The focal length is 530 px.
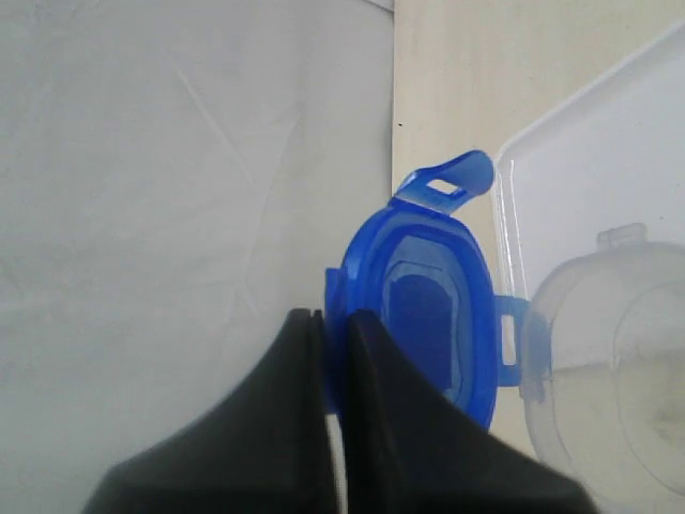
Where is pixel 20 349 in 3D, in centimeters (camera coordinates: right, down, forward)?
(-29.3, 10.7, 48.8)

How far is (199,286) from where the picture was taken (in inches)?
22.21

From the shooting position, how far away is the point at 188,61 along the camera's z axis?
0.64 metres

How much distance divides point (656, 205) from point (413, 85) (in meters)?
0.40

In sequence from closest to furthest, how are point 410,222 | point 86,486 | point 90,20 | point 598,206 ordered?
1. point 410,222
2. point 598,206
3. point 86,486
4. point 90,20

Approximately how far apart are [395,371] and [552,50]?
431 mm

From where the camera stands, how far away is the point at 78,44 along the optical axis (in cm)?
59.0

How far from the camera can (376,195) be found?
680mm

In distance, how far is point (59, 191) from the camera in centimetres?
54.0

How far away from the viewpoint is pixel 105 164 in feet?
1.85

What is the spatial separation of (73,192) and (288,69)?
30.3 cm

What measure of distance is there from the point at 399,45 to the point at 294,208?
0.29m

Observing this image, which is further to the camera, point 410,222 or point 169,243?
point 169,243

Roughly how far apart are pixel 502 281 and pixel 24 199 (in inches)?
18.20

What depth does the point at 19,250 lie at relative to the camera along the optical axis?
0.51 m

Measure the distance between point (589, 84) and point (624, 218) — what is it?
4.23 inches

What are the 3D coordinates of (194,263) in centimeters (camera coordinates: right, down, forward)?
(-15.7, 3.3, 56.8)

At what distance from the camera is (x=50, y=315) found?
0.51m

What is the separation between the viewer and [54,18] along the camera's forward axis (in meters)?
0.59

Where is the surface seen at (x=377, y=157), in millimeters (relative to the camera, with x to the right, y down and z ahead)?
(49, -100, 697)

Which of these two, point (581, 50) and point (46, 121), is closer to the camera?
point (581, 50)

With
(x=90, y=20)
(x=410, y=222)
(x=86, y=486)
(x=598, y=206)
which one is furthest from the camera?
(x=90, y=20)
